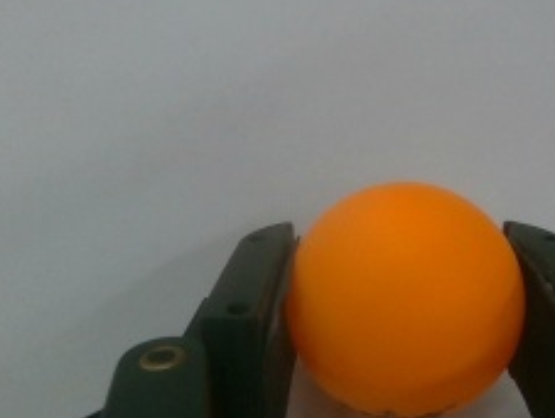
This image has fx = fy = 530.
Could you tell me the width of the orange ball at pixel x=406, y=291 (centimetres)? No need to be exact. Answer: 3 centimetres, roughly.
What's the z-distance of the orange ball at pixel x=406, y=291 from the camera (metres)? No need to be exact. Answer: Looks like 0.07 metres.
